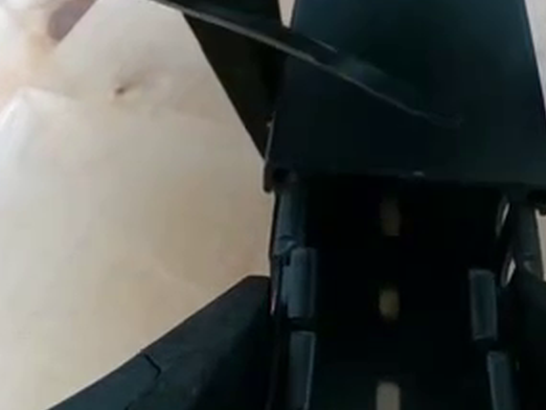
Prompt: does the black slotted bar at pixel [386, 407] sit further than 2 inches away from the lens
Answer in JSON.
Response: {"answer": true}

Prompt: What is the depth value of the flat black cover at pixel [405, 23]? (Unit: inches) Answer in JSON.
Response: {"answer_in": 4.7}

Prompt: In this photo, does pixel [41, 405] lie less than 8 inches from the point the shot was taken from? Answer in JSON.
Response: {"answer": true}

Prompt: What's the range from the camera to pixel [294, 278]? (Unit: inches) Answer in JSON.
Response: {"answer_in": 3.8}

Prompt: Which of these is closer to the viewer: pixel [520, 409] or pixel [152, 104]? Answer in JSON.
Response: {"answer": "pixel [520, 409]"}

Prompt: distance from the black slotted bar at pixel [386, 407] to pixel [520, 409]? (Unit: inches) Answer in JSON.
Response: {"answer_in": 0.8}

